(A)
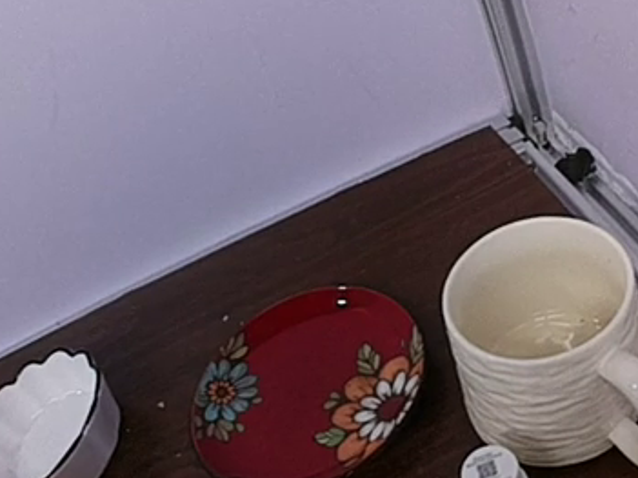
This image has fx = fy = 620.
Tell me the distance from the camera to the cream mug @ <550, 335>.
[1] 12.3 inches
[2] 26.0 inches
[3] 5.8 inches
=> 1
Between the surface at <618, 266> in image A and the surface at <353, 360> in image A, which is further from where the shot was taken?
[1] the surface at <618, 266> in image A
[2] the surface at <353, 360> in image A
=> 2
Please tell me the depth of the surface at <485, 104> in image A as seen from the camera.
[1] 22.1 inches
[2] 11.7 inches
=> 1
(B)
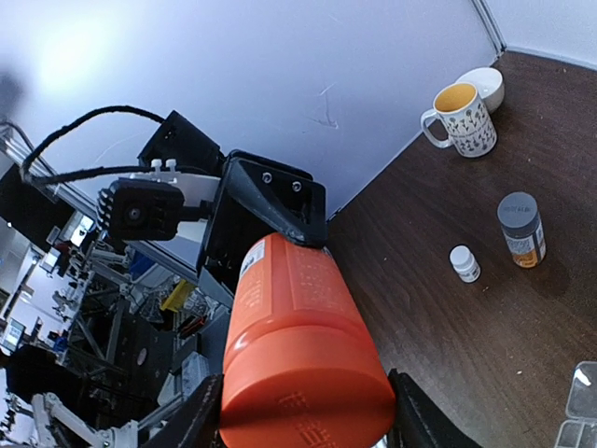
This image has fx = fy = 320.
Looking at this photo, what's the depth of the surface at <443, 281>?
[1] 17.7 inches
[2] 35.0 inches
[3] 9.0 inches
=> 1
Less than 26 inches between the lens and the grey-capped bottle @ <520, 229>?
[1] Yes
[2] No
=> 1
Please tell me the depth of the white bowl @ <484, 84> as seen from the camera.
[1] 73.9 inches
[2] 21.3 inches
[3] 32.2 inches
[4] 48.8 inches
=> 2
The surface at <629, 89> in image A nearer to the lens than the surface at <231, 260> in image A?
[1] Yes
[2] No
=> 1
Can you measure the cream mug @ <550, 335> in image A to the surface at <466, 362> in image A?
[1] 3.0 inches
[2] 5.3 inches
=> 1
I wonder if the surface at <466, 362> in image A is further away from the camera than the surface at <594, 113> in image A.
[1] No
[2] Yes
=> 1
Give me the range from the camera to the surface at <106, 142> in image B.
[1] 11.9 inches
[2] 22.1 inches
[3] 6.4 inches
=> 2
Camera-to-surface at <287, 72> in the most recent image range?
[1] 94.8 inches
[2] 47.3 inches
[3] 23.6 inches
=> 3
